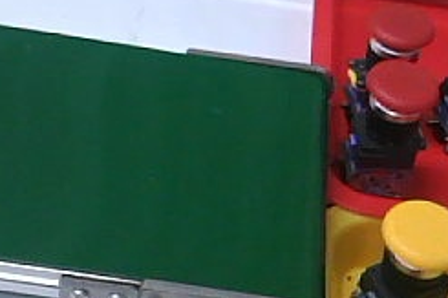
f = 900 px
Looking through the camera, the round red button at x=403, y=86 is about 46.0 centimeters away.
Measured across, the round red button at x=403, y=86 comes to 3.6 centimeters.
